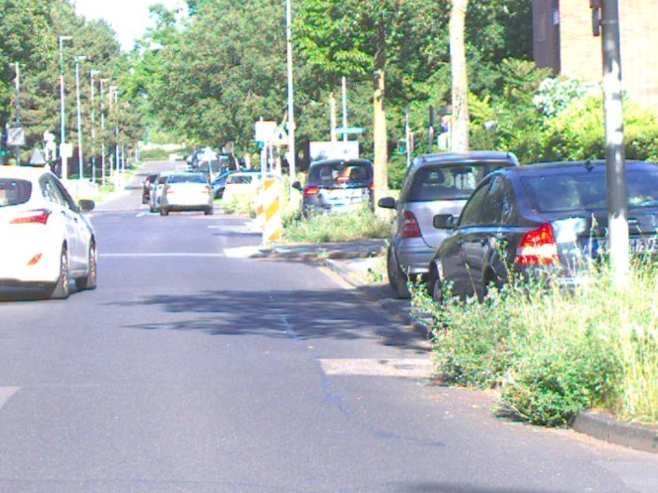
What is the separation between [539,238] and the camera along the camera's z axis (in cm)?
2411

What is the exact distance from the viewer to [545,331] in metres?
21.1

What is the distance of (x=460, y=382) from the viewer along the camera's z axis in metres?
21.8

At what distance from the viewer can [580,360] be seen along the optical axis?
57.8 ft

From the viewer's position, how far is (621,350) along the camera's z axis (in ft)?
58.5

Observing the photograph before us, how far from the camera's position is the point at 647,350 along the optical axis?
1741 centimetres

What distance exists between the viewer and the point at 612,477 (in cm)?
1476

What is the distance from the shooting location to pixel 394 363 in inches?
950

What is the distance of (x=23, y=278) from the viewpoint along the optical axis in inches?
1365
